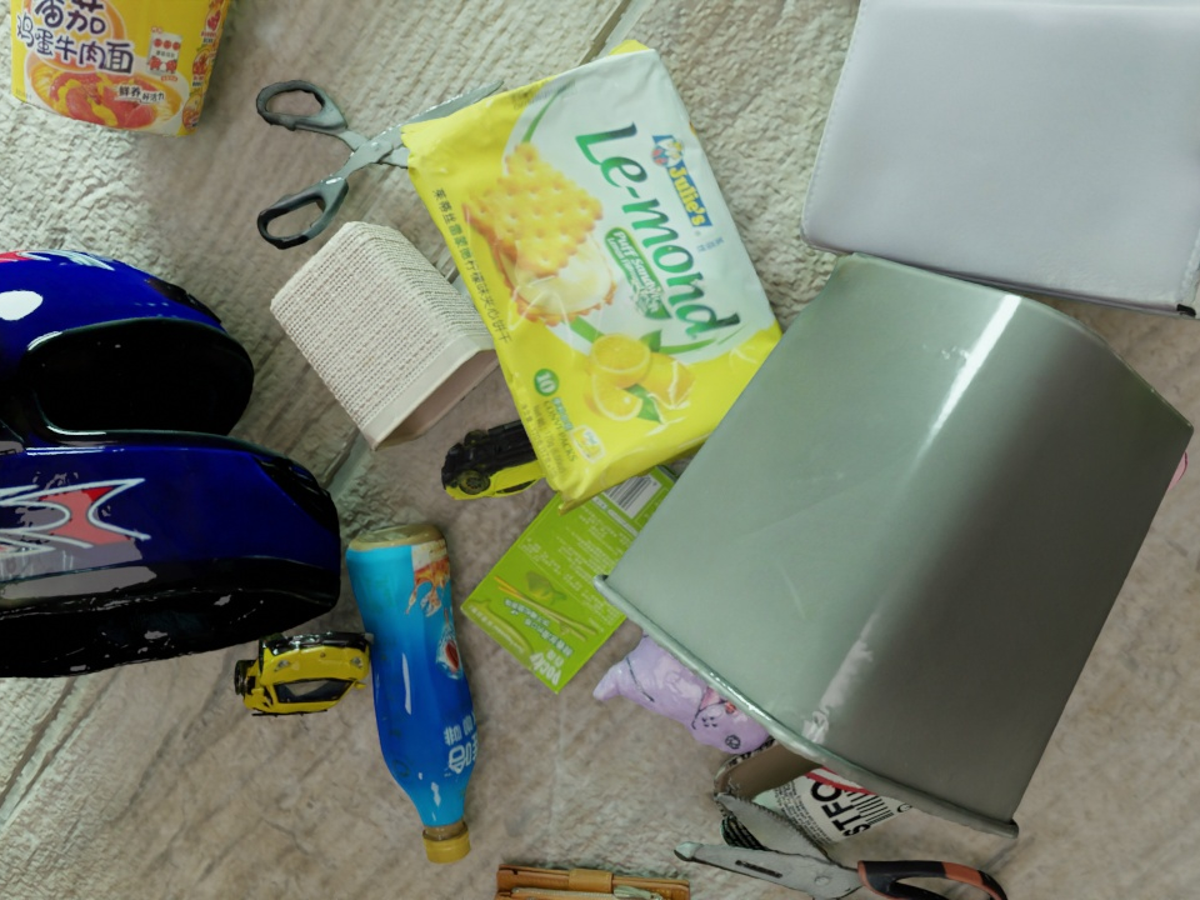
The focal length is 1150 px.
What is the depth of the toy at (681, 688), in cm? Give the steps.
Edge pixels: (625, 655), (748, 752)
True size: about 9.7 cm
Size in the image = sqrt((748 - 625)^2 + (752 - 655)^2) = 157 px
Distance = focal length * true size / size in the image = 1150 * 9.7 / 157 = 71.1 cm
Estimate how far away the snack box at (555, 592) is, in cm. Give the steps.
Edge pixels: (666, 468), (508, 652)
True size: about 15.3 cm
Size in the image = sqrt((666 - 508)^2 + (652 - 468)^2) = 243 px
Distance = focal length * true size / size in the image = 1150 * 15.3 / 243 = 72.4 cm
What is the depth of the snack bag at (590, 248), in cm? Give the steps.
Edge pixels: (524, 86), (686, 452)
True size: about 22.7 cm
Size in the image = sqrt((686 - 524)^2 + (452 - 86)^2) = 400 px
Distance = focal length * true size / size in the image = 1150 * 22.7 / 400 = 65.3 cm
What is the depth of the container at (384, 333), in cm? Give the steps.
Edge pixels: (314, 254), (453, 406)
True size: about 12.5 cm
Size in the image = sqrt((453 - 314)^2 + (406 - 254)^2) = 206 px
Distance = focal length * true size / size in the image = 1150 * 12.5 / 206 = 69.8 cm
